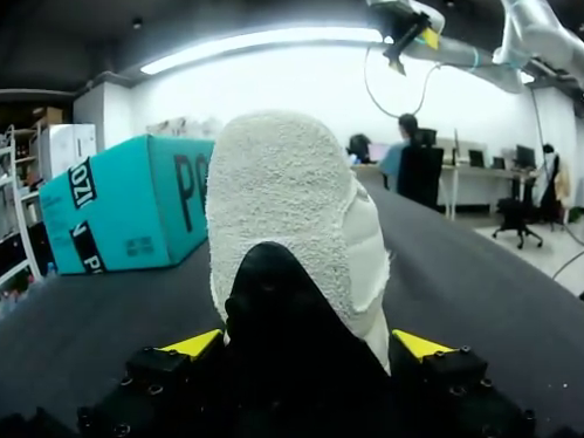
Of the teal shoebox at x=126, y=202 and the point at x=205, y=295, the one sitting further away is the teal shoebox at x=126, y=202.
The shoe at x=284, y=197 appears at a camera distance of 0.079 metres.
The vector from the point at x=232, y=164 to the teal shoebox at x=126, y=202 has a length of 0.237 metres.
The estimated depth of the point at x=201, y=411 from the camera is 0.063 metres.
From the lens, the point at x=214, y=84 is about 2.900 metres away.
The point at x=142, y=378 appears at a camera distance of 0.055 metres.
The distance between the lens and the point at x=349, y=191 is 0.080 metres.
The 3D distance between the point at x=201, y=411 and the shoe at x=284, y=197 comes to 0.080 metres.
